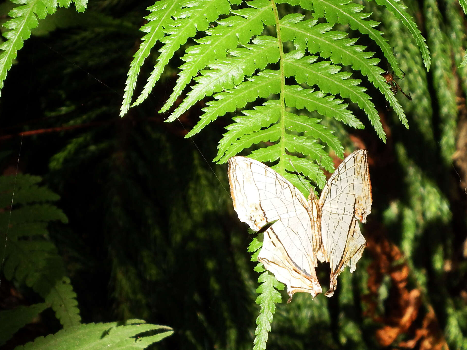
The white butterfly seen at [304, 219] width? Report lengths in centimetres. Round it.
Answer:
5 cm
